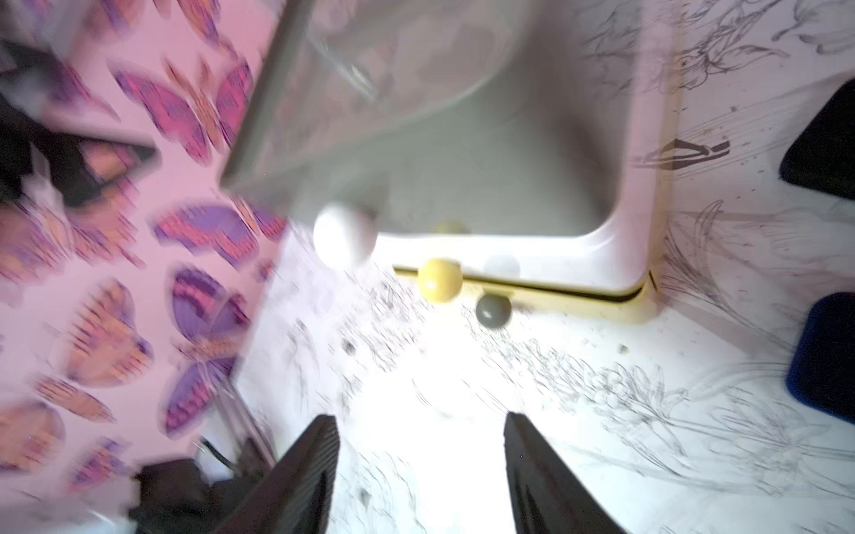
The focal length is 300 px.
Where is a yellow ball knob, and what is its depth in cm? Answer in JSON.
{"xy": [441, 275], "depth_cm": 18.2}
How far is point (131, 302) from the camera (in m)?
0.548
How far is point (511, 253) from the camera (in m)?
0.141
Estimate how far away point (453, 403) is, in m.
0.281
